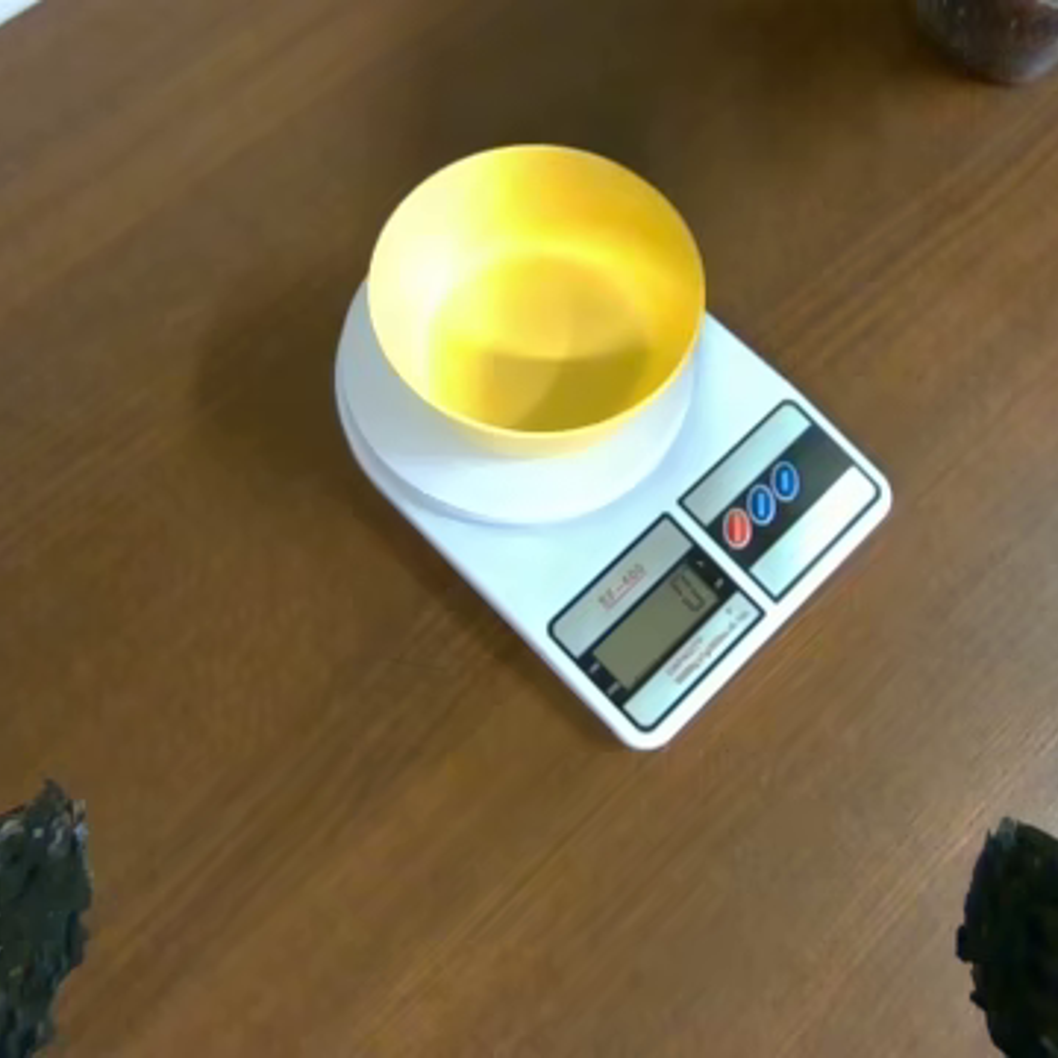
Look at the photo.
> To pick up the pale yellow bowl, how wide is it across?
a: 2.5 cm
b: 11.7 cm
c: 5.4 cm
b
